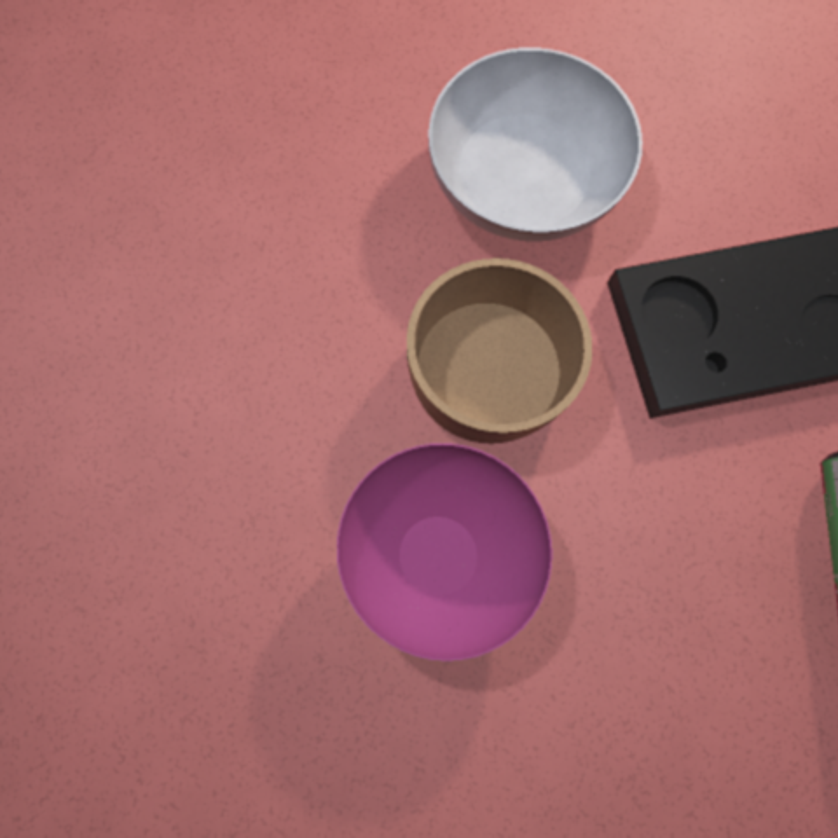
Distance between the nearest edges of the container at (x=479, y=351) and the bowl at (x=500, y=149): 0.025m
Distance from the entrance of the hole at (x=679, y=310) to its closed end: 0.009m
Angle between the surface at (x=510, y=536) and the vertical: 47 degrees
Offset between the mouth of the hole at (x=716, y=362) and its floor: 0.015m
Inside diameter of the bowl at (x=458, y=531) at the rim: 0.126m
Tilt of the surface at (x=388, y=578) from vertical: 53 degrees
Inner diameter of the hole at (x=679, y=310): 0.052m
